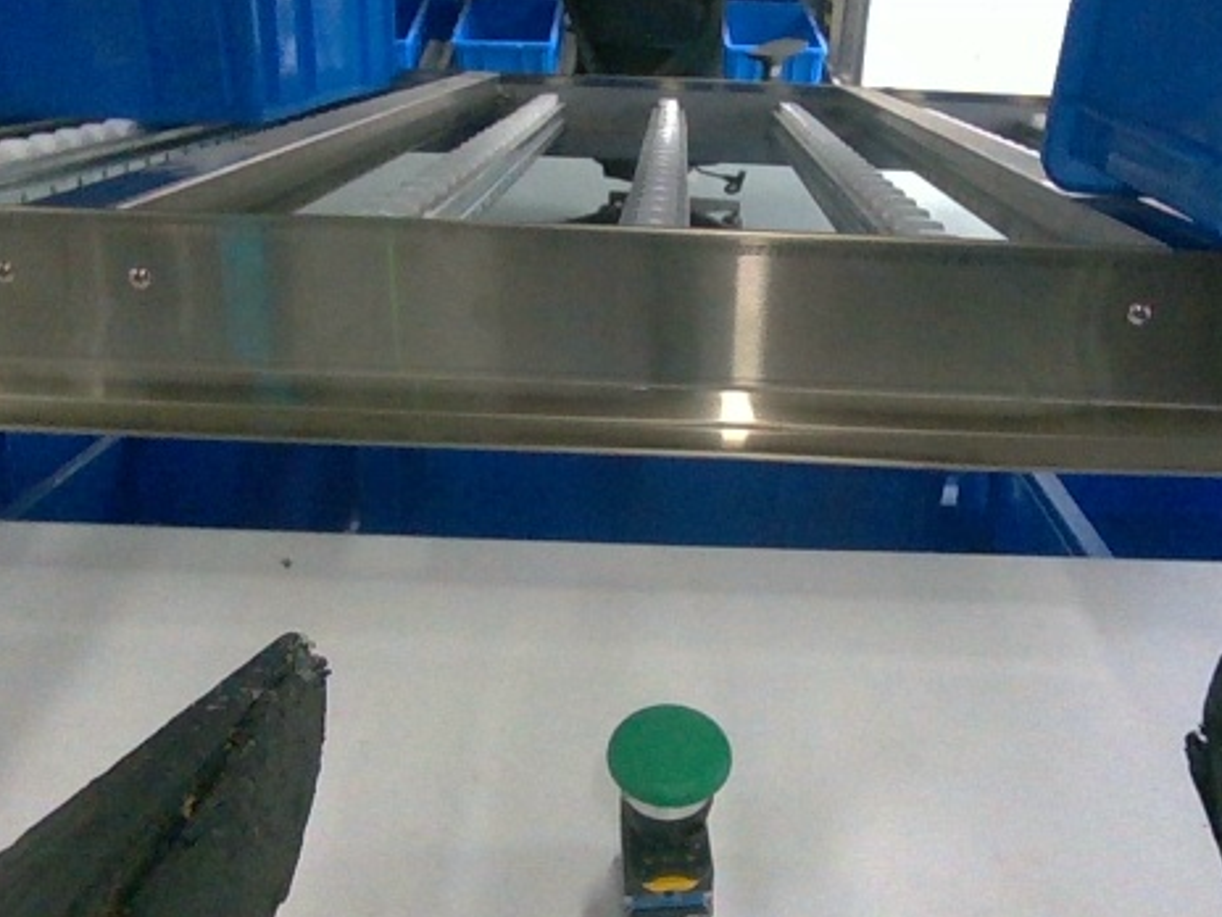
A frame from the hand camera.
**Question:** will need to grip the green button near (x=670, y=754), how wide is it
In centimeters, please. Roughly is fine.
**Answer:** Approximately 4 cm

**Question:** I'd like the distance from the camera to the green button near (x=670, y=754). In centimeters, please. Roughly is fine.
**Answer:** Approximately 32 cm

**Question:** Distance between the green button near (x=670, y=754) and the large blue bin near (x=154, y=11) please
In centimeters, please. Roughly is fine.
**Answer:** Approximately 84 cm

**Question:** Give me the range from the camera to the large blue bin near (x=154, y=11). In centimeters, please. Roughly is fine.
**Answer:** Approximately 88 cm

